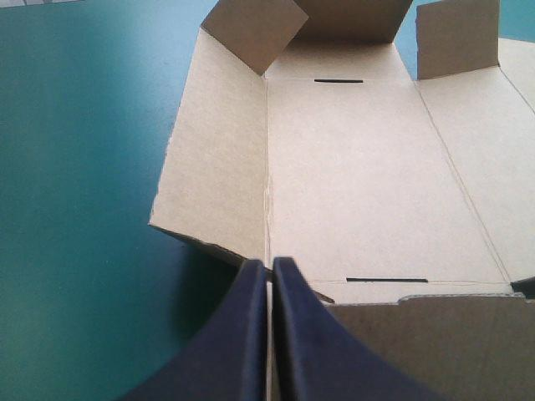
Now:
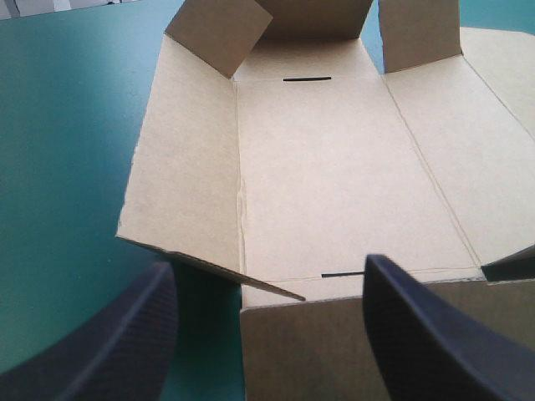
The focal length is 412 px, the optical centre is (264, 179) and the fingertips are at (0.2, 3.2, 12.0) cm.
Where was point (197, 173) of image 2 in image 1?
[226, 167]
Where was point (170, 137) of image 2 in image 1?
[202, 130]
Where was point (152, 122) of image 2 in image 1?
[186, 114]
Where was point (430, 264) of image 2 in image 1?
[458, 276]
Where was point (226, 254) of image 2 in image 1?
[252, 250]
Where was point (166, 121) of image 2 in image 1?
[199, 114]
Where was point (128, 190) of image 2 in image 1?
[161, 180]
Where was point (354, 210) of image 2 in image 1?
[381, 216]
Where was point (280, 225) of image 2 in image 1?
[306, 225]
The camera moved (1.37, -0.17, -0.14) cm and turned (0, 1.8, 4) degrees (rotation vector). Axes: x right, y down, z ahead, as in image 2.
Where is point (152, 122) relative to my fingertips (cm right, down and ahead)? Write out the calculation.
Match in image 1: (186, 114)
Lens distortion: small
Corrected for the turn = (186, 114) rotated by (0, -1.8, -4) degrees = (168, 120)
Disparity in x = 168 - 152 = 16 px
Pixels from centre = 168 - 264 = -96 px
Depth = (focal length * move right - pixels from centre * move ahead) / disparity = (412 * 1.37 - (-96) * (-0.14)) / 16 = (564.44 - 13.44) / 16 = 551 / 16 = 34.4 cm
Right of the camera = (x - centre x) * depth / focal length = (152 - 264) * 34.4 / 412 = -9.4 cm
Down from the camera = (y - centre y) * depth / focal length = (122 - 179) * 34.4 / 412 = -4.8 cm
From the fingertips = (right, down, depth) - fingertips = (-9.4, -4.8, 34.4) - (0.2, 3.2, 12.0) = (-9.6, -8.0, 22.4) cm
Between the fingers? no
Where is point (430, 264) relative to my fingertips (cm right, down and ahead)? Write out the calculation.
Match in image 1: (458, 276)
Lens distortion: small, but there's too little parallax to triangulate reliably
Depth by eye: about 32.1 cm
Right of the camera: about 12.8 cm
Down from the camera: about 6.5 cm
From the fingertips = (right, down, depth) - fingertips = (12.8, 6.5, 32.1) - (0.2, 3.2, 12.0) = (12.6, 3.3, 20.1) cm
Between the fingers? no
